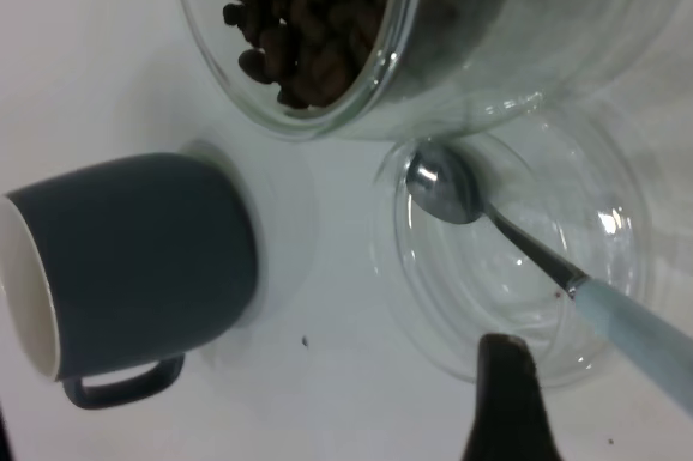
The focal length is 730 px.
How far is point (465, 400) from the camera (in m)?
0.243
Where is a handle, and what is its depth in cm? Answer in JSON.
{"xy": [150, 383], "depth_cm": 36.0}
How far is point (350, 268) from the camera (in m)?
0.276
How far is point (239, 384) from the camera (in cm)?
36.3
